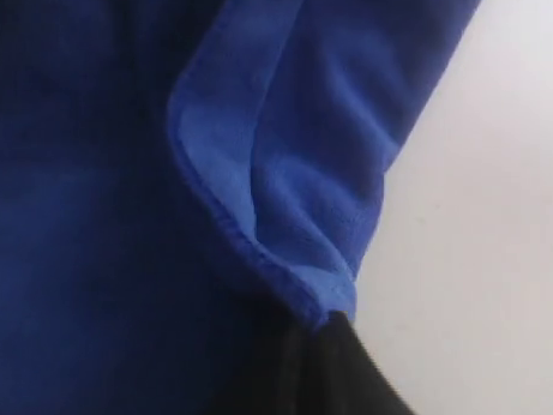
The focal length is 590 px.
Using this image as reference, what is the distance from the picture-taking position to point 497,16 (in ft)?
0.854

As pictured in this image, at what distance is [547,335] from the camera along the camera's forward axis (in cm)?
27.0

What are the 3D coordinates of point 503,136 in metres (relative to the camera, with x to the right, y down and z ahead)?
(0.102, -0.032, 0.262)

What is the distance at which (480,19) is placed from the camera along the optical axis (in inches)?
10.13

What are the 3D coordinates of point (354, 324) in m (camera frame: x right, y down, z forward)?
(0.032, 0.048, 0.242)

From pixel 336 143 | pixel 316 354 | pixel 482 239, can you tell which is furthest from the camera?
pixel 482 239

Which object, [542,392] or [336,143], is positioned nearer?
[336,143]

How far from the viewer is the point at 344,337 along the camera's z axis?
102 millimetres

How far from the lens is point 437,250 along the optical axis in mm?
253

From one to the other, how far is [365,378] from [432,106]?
0.184 metres

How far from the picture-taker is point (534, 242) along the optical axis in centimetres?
26.7

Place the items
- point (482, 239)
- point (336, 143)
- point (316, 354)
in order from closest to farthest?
point (316, 354) → point (336, 143) → point (482, 239)

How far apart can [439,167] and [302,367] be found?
17.3 centimetres

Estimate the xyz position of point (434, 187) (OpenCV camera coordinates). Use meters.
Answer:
(0.068, -0.009, 0.252)

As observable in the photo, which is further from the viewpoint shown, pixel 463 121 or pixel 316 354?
pixel 463 121

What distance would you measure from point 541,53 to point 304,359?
0.744ft

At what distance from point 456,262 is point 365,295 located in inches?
1.80

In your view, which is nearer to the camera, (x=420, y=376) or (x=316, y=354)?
(x=316, y=354)

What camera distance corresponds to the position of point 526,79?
0.265 metres

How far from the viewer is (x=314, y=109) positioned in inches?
7.61

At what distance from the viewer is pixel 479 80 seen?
0.846ft

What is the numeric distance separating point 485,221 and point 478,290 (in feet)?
0.102

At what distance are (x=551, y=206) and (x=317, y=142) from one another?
139mm
